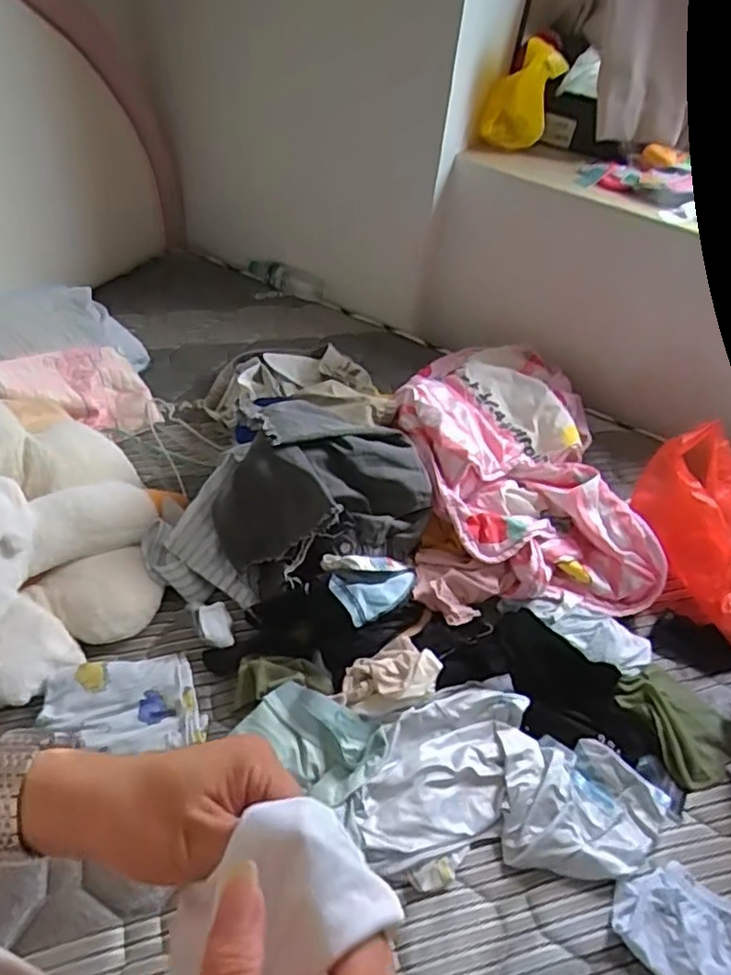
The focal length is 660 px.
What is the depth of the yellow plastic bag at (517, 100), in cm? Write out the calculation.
Edges: (544, 39), (500, 150)
Actual size ≈ 25.1 cm
Apparent size = √((544 - 500)² + (150 - 39)²) = 119 px
Distance from the camera = focal length × actual size / apparent size = 660 × 25.1 / 119 = 139.2 cm
